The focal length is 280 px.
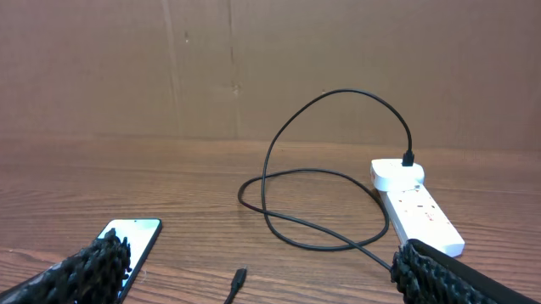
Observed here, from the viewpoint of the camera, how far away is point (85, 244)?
1.151 feet

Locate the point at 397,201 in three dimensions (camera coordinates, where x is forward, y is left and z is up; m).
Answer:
(0.370, -0.170, -0.067)

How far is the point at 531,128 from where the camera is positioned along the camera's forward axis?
0.55 metres

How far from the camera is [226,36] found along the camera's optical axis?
564 millimetres

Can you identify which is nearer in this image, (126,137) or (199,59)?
(199,59)

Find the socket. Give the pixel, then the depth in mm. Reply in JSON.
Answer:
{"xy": [414, 207], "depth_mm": 357}

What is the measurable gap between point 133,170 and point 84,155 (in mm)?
158

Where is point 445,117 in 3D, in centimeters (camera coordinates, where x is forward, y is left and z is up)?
(56.3, -35.8, 7.0)

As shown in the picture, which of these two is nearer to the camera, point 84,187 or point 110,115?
point 84,187

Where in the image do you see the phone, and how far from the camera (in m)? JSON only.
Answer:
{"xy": [135, 239], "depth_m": 0.346}

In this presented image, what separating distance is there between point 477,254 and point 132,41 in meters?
0.71

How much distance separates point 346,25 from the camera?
20.55 inches

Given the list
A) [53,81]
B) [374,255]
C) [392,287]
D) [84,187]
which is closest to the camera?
[392,287]

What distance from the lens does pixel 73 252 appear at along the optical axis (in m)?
0.34

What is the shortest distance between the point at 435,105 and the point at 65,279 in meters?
0.64

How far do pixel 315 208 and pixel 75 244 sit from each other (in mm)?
325

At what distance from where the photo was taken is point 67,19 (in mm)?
597

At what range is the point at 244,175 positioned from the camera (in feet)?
1.64

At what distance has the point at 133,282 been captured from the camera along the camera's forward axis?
29.9cm
